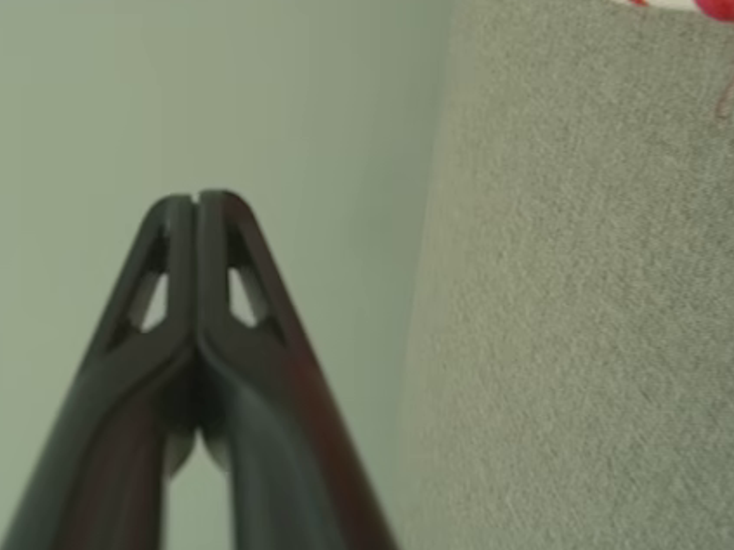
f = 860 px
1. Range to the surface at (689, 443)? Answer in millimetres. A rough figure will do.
About 238 mm from the camera.
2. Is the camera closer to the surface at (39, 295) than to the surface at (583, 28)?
no
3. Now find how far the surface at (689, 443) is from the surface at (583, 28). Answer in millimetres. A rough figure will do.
I get 114 mm.
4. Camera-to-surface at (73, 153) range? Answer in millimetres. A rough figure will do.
That's 522 mm.
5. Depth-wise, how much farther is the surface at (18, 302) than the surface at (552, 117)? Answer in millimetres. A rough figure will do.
297 mm, approximately.
